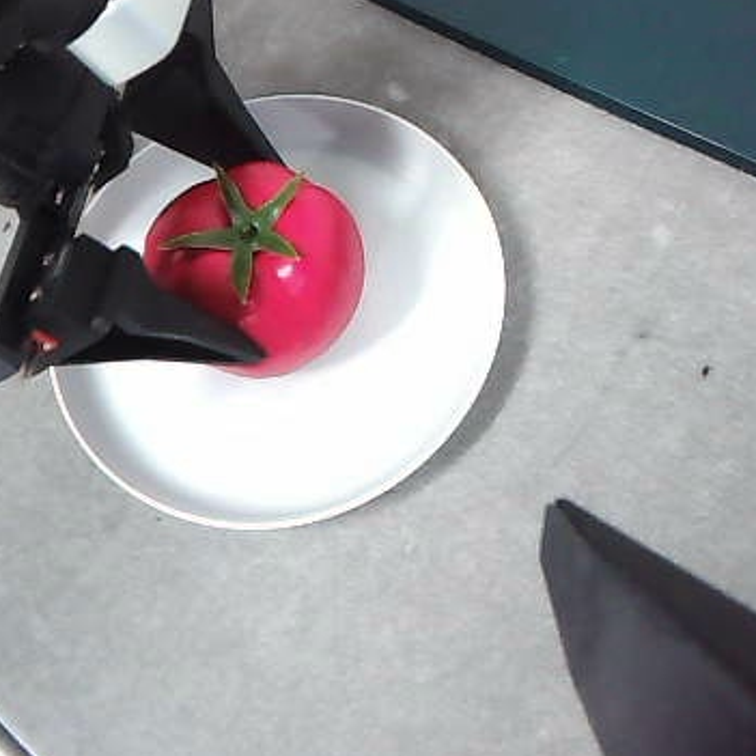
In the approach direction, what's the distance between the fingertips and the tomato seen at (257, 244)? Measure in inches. Roughly 8.3 inches ahead of the tips.
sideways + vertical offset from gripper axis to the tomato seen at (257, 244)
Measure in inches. To center the tomato seen at (257, 244) on the tool axis, the gripper moves 0.2 inches right and 1.2 inches down.
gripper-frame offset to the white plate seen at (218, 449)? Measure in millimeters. You'd move 10 millimeters left, 119 millimeters down and 227 millimeters forward.
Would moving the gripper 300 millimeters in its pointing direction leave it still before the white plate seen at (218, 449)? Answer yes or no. No
